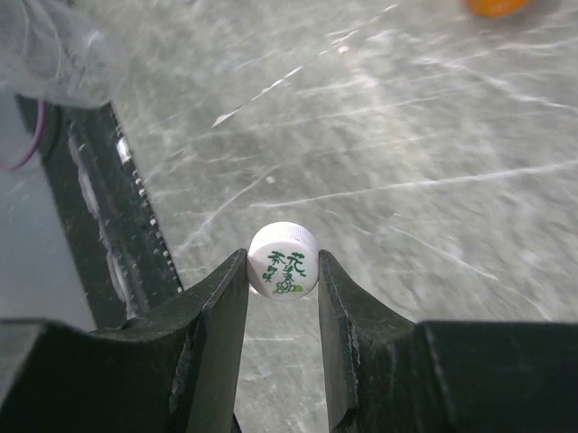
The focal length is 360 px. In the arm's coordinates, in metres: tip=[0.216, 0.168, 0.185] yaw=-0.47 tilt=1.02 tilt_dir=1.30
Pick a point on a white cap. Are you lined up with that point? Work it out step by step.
White cap: at (284, 250)
Spot straight below the gripper: (282, 258)
Gap right in the picture ~ 0.004 m
Gap up in the picture ~ 0.002 m
Picture right, in the arm's axes = (cos(yaw), sin(yaw)) = (cos(-0.47), sin(-0.47)) = (0.892, -0.453)
Picture up, in the arm's axes = (-sin(yaw), cos(yaw)) = (0.453, 0.892)
Move = gap right * picture right + gap up * picture up = 0.004 * (0.892, -0.453) + 0.002 * (0.453, 0.892) = (0.004, 0.000) m
Target = tip + move = (0.216, 0.168) + (0.004, 0.000) = (0.220, 0.168) m
Length of the move = sqrt(0.004**2 + 0.000**2) = 0.004 m
Lined up (within 0.02 m)? 0.004 < 0.02, so yes
